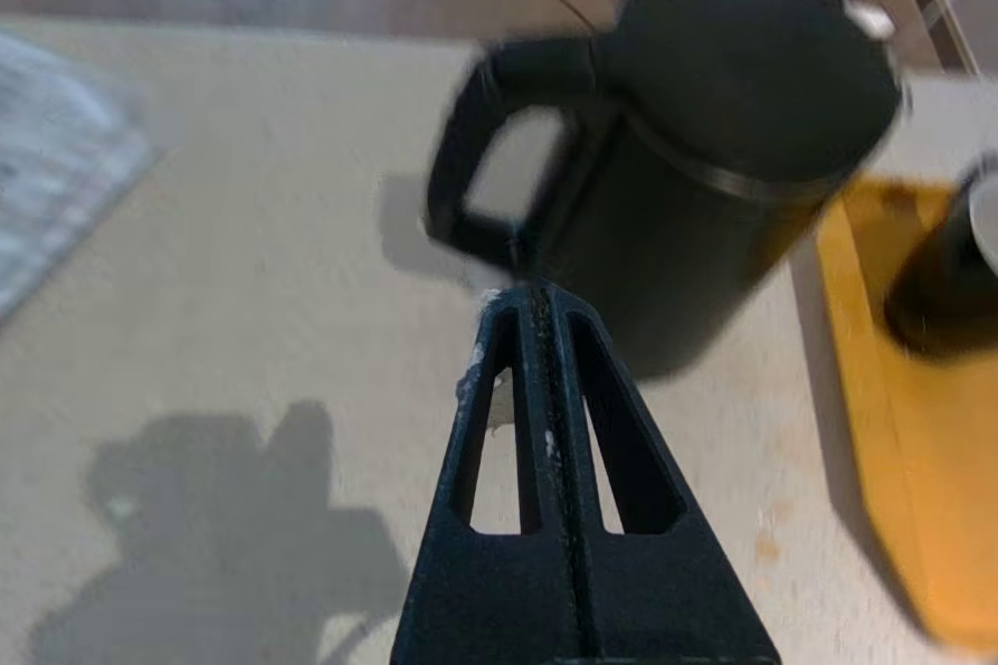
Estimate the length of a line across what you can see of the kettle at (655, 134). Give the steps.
Physical span ≈ 13.8 cm
Opposite edges: (537, 39), (792, 245)
Apparent span = √((792 - 537)² + (245 - 39)²) = 328 px
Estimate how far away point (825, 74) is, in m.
0.283
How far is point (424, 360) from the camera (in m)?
0.415
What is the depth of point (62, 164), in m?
0.431
